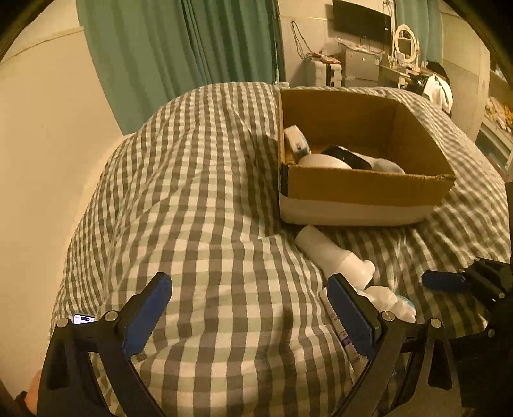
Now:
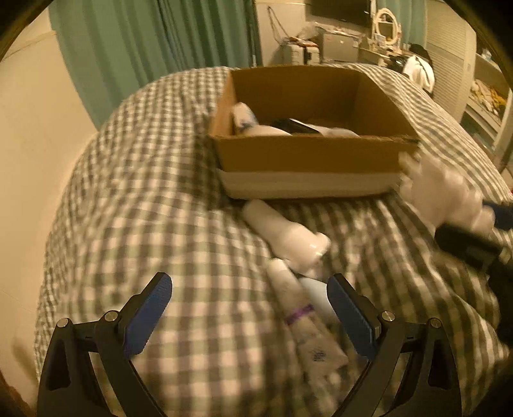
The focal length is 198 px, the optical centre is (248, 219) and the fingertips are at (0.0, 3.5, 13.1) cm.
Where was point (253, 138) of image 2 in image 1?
[318, 169]
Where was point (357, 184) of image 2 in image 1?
[399, 215]
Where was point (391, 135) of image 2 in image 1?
[435, 174]
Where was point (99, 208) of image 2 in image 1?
[149, 224]
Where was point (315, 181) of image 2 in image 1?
[366, 212]
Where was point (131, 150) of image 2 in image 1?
[177, 162]
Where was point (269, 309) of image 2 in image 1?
[326, 332]
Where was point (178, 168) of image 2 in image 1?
[231, 187]
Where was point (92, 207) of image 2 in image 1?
[137, 221]
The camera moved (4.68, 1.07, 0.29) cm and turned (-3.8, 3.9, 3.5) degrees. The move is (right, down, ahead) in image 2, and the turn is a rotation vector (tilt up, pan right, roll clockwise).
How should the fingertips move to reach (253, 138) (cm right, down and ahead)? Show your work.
In image 1: (318, 169)
Lens distortion: too large to triangulate
Depth ≈ 15.2 cm
Right of the camera ≈ 0.4 cm
Down from the camera ≈ -6.7 cm
Offset = (right, down, depth) − fingertips = (0.4, -6.7, 15.2) − (0.0, 3.5, 13.1) = (0.4, -10.2, 2.1) cm
Between the fingers? no
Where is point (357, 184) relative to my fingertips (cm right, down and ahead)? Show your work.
In image 1: (399, 215)
Lens distortion: too large to triangulate
Depth ≈ 19.3 cm
Right of the camera ≈ 12.1 cm
Down from the camera ≈ -4.0 cm
Offset = (right, down, depth) − fingertips = (12.1, -4.0, 19.3) − (0.0, 3.5, 13.1) = (12.1, -7.5, 6.2) cm
Between the fingers? no
